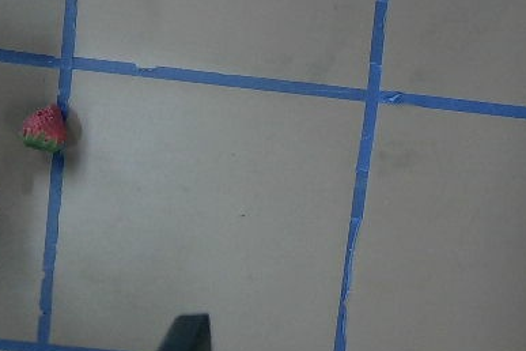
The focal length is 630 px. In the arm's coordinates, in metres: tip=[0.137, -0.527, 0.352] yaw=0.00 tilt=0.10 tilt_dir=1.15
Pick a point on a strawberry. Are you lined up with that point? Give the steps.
Strawberry: pixel (45, 124)
Where the gripper would land: (355, 163)
Gap right in the image ≈ -0.233 m
Gap up in the image ≈ 0.040 m
Image right, in the arm's axes = (cos(yaw), sin(yaw)) = (cos(0.00), sin(0.00)) = (1.000, 0.000)
Image up, in the arm's axes = (-sin(yaw), cos(yaw)) = (0.000, 1.000)
Move = gap right × image right + gap up × image up = -0.233 × (1.000, 0.000) + 0.040 × (0.000, 1.000) = (-0.233, 0.040) m
Target = tip + move = (0.137, -0.527) + (-0.233, 0.040) = (-0.096, -0.487) m
Distance to move = √((-0.233)² + 0.040²) = 0.236 m
Lined up (within 0.02 m)? 0.236 ≥ 0.02, so no
